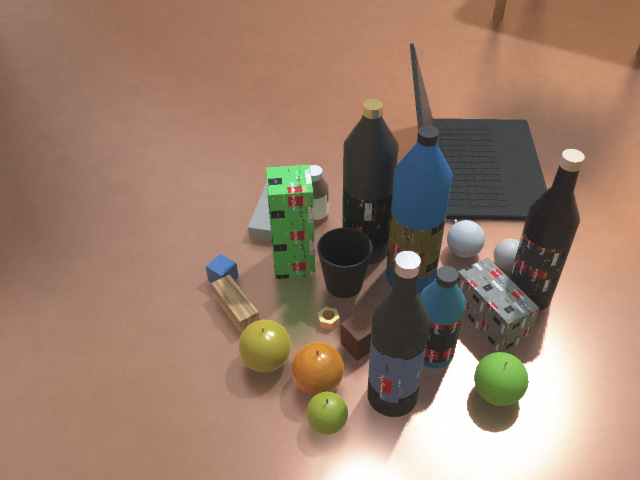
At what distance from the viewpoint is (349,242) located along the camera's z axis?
115.8 cm

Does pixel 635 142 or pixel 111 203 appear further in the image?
pixel 635 142

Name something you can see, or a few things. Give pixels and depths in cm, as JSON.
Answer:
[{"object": "block", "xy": [234, 302], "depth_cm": 110.8}, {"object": "box", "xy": [496, 305], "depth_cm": 104.2}]

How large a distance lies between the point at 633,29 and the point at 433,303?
1244 mm

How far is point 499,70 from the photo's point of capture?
65.21 inches

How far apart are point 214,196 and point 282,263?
0.876 feet

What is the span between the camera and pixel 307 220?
1.094 m

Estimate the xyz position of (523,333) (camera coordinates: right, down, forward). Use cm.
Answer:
(32.2, 14.8, 106.9)

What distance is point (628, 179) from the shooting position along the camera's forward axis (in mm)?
1364

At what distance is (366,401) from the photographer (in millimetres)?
1016

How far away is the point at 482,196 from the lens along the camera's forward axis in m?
1.315

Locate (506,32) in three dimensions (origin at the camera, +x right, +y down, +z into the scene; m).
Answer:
(0.494, -0.549, 1.786)

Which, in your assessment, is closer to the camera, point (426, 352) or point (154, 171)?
point (426, 352)

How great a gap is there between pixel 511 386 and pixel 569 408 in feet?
0.377

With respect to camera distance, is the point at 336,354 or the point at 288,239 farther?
the point at 288,239

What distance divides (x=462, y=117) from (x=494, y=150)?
0.145 meters

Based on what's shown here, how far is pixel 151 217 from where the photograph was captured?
4.283 ft

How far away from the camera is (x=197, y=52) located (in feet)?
5.698
